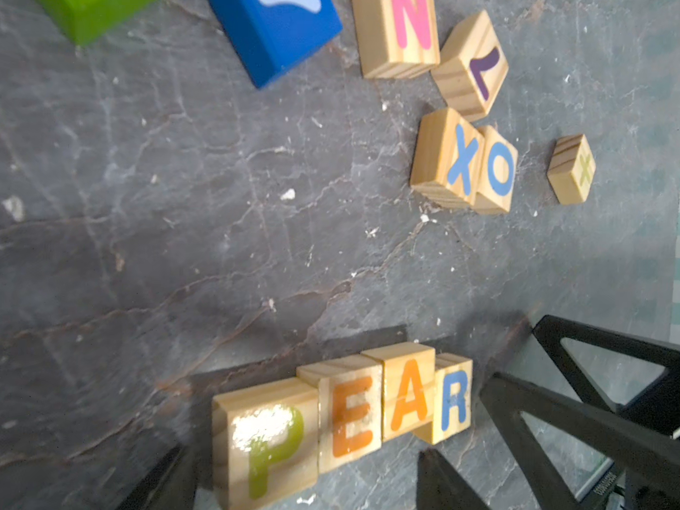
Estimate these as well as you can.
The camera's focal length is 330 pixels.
Q: how much further forward from the fingertips to the block seen at (408,391)
A: 1.4 in.
Q: If I wanted my jaws lined up with the block seen at (408,391), how far would I slide sideways?
A: Right: 1.6 in.
